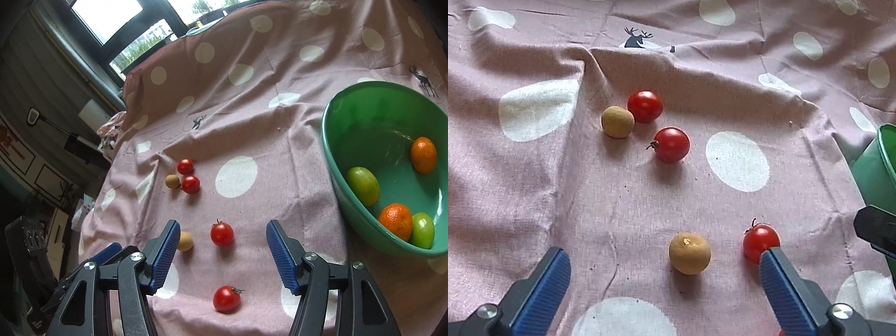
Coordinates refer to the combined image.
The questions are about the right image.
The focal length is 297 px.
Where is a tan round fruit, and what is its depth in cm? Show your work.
Position in the image: (689, 253)
Edge pixels: (668, 254), (711, 254)
Apparent span = 711 - 668 = 43 px
True span ≈ 2.7 cm
Depth = focal length × true span / apparent span = 297 × 2.7 / 43 = 18.6 cm
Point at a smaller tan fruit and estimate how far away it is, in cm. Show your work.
Position in the image: (617, 122)
Edge pixels: (601, 122), (634, 122)
Apparent span = 634 - 601 = 33 px
True span ≈ 2.6 cm
Depth = focal length × true span / apparent span = 297 × 2.6 / 33 = 23.4 cm
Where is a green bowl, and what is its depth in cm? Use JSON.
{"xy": [891, 168], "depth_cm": 21.8}
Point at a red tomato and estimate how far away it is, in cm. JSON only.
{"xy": [761, 241], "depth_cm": 19.8}
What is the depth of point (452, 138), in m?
0.176
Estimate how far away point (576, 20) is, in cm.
32.7
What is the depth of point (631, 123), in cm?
23.3
